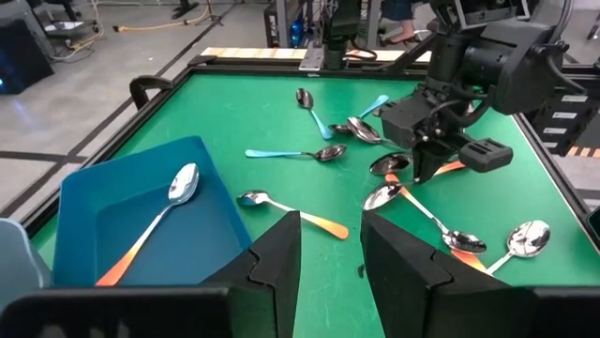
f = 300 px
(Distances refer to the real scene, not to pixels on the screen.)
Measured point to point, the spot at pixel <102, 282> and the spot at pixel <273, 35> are 2.456 m apart.
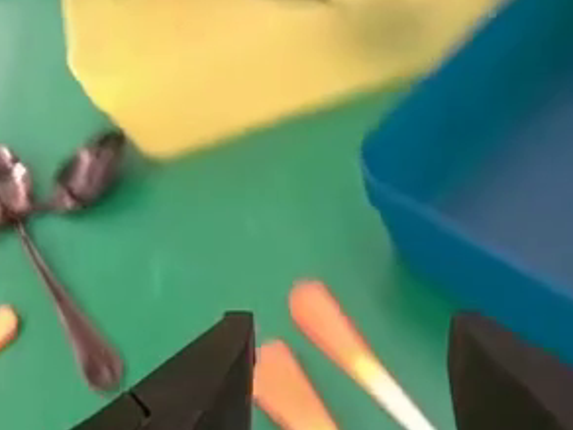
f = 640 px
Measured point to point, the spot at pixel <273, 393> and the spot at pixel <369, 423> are 0.040 m apart.
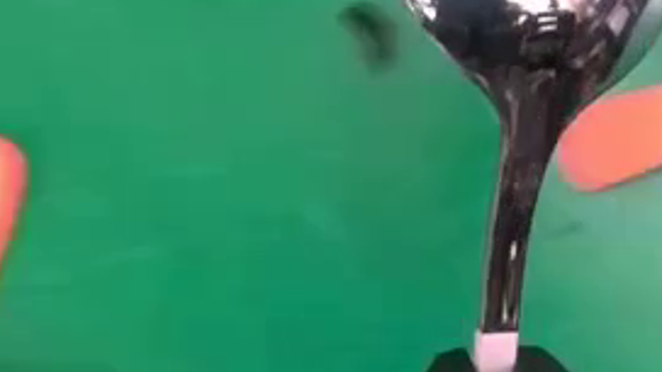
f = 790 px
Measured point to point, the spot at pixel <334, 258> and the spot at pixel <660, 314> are 0.075 m apart.
